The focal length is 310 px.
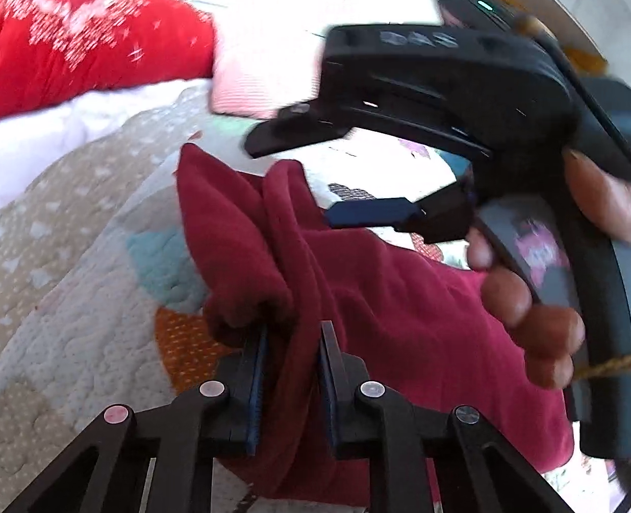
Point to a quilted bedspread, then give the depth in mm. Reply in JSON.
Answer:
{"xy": [39, 310], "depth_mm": 126}

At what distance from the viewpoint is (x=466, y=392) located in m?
0.21

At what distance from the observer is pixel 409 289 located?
0.911ft

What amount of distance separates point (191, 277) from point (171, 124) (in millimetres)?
282

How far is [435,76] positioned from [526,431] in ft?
0.93

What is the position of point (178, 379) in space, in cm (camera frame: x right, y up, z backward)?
(-7.0, -6.4, -14.4)

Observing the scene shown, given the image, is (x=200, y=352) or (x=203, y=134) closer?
(x=200, y=352)

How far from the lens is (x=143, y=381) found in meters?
0.14

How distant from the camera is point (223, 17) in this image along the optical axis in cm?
54.8

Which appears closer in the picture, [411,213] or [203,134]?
[411,213]

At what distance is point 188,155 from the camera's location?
0.17 metres

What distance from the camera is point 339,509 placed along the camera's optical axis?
12.4 centimetres

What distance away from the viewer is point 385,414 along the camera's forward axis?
0.07m

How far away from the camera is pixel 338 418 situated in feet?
0.24

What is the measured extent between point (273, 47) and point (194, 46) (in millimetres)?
176

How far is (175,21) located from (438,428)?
26.79 inches

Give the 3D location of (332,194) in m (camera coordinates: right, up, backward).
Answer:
(0.022, 0.079, -0.398)

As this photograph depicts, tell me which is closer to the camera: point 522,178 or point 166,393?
point 522,178

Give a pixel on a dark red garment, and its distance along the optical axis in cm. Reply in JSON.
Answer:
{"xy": [374, 290], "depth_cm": 25.7}
